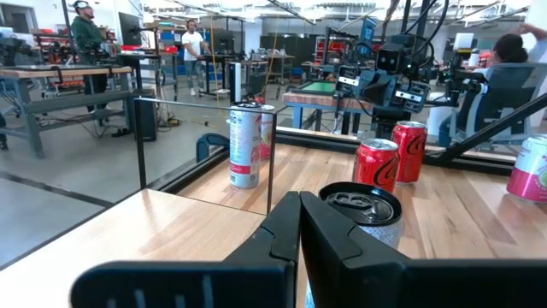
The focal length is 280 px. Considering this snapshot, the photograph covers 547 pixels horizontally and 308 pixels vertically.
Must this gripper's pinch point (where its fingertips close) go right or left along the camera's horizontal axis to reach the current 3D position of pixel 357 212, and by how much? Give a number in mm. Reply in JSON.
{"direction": "right", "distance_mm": 38}

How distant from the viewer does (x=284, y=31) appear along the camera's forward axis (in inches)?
184.05

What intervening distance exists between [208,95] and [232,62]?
801mm

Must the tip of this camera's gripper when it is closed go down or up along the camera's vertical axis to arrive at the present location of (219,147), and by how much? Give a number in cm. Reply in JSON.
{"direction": "up", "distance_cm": 4.2}

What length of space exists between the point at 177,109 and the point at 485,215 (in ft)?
16.91

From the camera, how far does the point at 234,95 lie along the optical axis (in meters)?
4.58

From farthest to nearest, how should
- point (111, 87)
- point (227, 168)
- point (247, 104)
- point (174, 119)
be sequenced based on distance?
1. point (174, 119)
2. point (111, 87)
3. point (227, 168)
4. point (247, 104)

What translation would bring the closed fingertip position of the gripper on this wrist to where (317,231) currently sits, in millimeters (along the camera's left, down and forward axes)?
(-2, 2, -33)

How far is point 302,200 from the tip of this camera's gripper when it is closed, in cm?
1.5

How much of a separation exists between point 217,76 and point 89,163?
2799mm

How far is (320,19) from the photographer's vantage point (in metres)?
4.50

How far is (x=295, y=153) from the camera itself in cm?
73.2

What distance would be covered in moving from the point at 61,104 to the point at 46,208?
164.5cm

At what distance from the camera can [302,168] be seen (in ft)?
2.10

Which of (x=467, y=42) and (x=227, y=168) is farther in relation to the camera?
(x=467, y=42)

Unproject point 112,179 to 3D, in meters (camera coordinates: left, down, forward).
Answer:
(1.480, 0.206, 2.498)

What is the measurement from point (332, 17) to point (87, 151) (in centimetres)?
396.9

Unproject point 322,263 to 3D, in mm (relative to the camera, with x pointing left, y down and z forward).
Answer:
(-13, 29, 74)

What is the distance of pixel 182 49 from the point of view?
4.74 meters

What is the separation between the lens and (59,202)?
6.833ft

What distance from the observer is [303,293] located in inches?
11.90

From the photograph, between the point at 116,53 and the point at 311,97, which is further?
the point at 116,53

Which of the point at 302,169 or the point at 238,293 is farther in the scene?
the point at 302,169

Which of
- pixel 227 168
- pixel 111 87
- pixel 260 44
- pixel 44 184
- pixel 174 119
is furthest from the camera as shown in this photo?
pixel 260 44

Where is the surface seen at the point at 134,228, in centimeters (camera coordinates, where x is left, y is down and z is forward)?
(16.4, 8.4, 32.2)

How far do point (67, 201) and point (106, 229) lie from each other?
89.73 inches

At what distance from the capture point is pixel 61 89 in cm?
350.7
